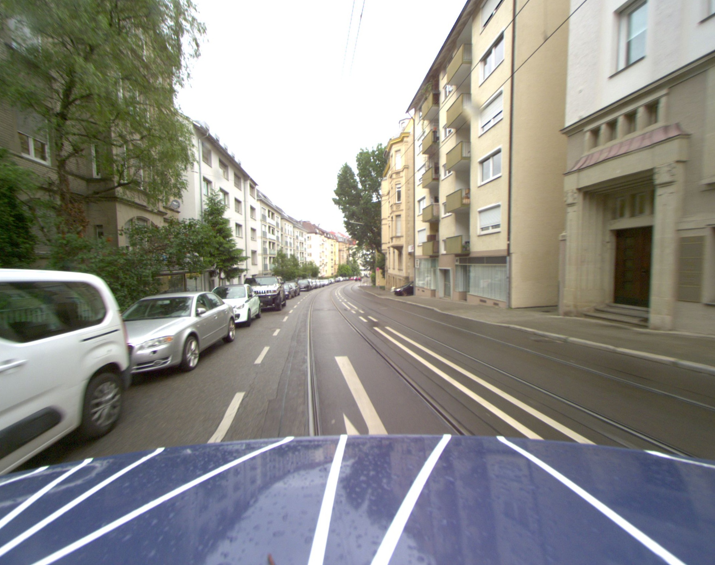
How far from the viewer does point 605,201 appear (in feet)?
33.0

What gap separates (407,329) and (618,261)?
706 centimetres

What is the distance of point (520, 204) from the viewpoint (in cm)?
1384

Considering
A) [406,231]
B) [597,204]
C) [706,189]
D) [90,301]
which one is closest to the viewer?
[90,301]

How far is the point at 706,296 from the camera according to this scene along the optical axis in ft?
23.9

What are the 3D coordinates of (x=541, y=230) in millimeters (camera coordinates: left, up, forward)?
(-8174, 2325, 14049)

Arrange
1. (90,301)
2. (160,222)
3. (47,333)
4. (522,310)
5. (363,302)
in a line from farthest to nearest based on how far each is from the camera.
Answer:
(363,302) → (160,222) → (522,310) → (90,301) → (47,333)

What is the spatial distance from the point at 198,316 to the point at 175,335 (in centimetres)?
89

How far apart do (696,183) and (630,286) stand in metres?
4.09

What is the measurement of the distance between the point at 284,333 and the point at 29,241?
9281 millimetres

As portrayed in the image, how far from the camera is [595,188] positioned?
32.2 feet

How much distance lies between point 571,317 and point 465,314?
3861mm

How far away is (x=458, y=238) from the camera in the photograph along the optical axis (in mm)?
18168

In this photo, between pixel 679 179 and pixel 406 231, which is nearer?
pixel 679 179

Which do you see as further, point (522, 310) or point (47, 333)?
point (522, 310)

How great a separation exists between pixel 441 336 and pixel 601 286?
5.89 m

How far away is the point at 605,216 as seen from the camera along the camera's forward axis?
10.1 m

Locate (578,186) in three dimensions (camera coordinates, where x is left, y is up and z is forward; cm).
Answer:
(-706, 308, 1013)

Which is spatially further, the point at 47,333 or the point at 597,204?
the point at 597,204

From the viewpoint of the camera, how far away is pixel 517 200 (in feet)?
45.3

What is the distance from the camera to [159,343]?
485cm

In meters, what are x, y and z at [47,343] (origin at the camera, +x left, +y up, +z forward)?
(2.78, -0.55, 2.61)

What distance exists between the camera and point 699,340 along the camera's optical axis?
24.0 feet
